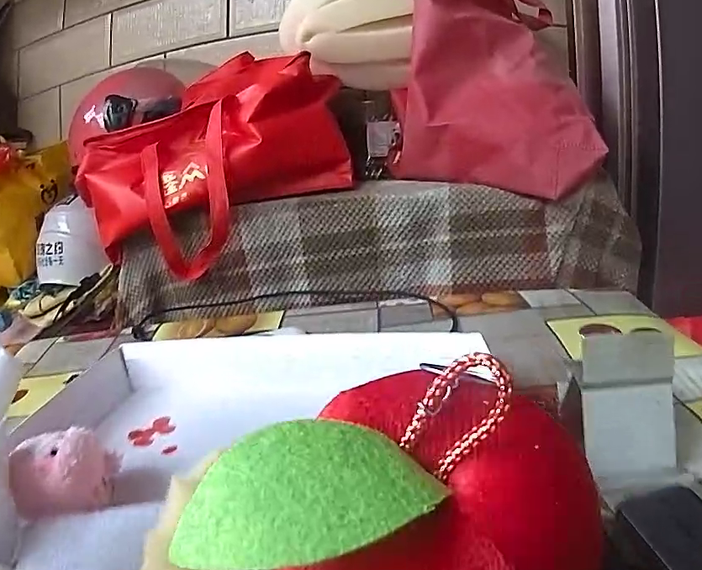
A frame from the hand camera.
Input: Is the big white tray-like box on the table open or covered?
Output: It is open, with its white inside showing.
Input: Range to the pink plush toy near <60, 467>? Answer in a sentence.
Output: Measured from the camera, the pink plush toy near <60, 467> is 23.6 cm away.
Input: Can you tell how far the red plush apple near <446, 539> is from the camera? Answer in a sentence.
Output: From where the picture was taken, the red plush apple near <446, 539> is about 7.0 cm away.
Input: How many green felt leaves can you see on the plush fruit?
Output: Just one
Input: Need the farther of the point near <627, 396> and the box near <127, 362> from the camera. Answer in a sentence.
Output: Of the point near <627, 396> and the box near <127, 362>, the one farther from the camera is the box.
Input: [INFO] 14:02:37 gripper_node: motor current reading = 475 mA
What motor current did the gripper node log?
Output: The gripper node logged a motor current of 475 mA.
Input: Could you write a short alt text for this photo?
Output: A red plush fruit with a green felt leaf sits on a cluttered table, with bags and a helmet behind it.
